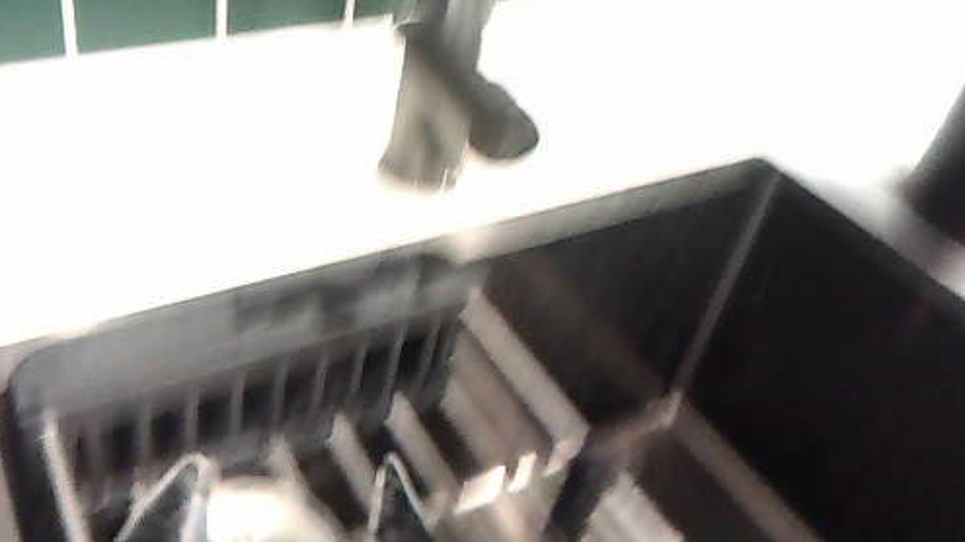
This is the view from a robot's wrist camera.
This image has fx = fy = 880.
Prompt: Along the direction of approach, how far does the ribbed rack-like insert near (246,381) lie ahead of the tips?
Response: 21.7 centimetres.

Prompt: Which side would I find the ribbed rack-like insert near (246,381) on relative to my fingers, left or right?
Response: Left.

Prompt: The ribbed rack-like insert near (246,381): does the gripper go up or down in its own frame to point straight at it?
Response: Down.

